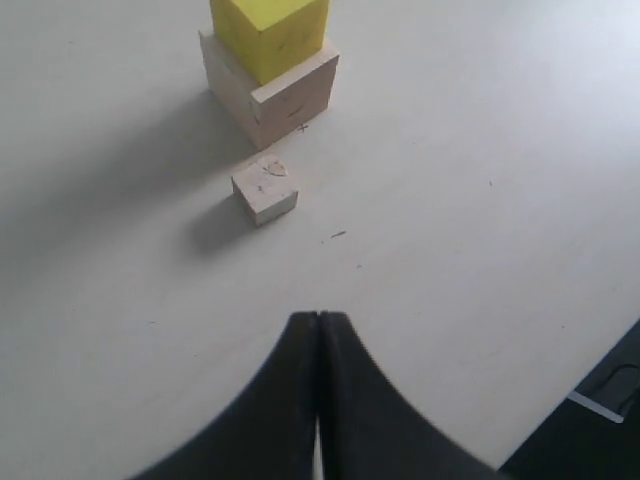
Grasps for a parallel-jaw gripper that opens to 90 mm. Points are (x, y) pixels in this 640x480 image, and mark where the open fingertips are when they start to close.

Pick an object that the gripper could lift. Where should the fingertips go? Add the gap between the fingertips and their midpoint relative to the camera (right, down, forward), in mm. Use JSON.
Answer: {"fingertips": [[232, 214], [296, 178]], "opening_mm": 63, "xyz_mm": [-45, -18, 415]}

